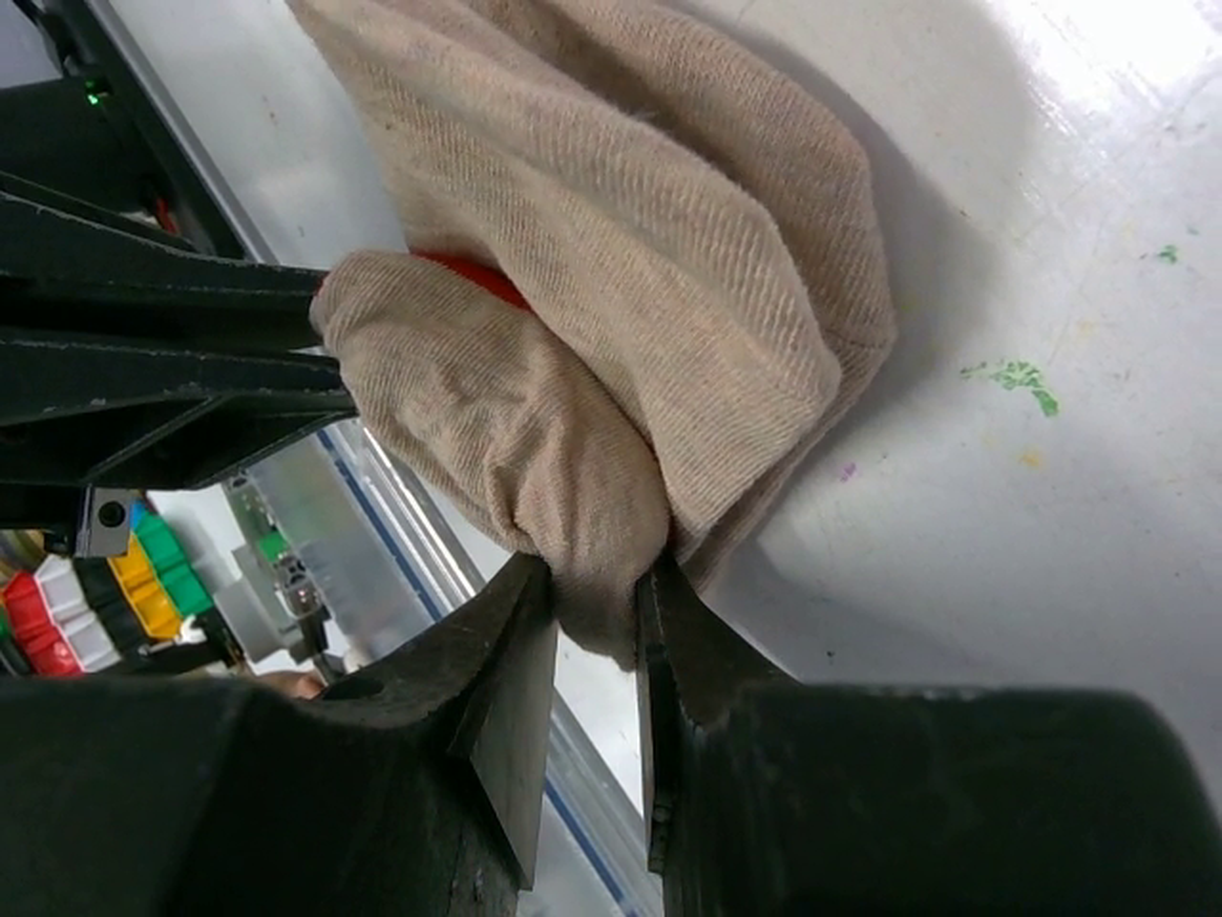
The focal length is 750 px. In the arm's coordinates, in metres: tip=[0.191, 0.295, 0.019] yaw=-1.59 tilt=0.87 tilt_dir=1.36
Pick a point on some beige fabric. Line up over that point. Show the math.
Beige fabric: at (673, 201)
Where the gripper would land: (641, 520)
Error right in the picture ≈ 0.022 m
Error up in the picture ≈ 0.079 m
Picture right, in the arm's axes = (cos(yaw), sin(yaw)) = (cos(-1.59), sin(-1.59)) = (-0.019, -1.000)
Picture up, in the arm's axes = (-sin(yaw), cos(yaw)) = (1.000, -0.019)
Move = error right × picture right + error up × picture up = 0.022 × (-0.019, -1.000) + 0.079 × (1.000, -0.019) = (0.079, -0.024) m
Goal = tip + move = (0.191, 0.295) + (0.079, -0.024) = (0.270, 0.271) m
Length of the move = √(0.079² + (-0.024)²) = 0.083 m
Lined up to begin with (within 0.02 m)? 0.083 ≥ 0.02, so no
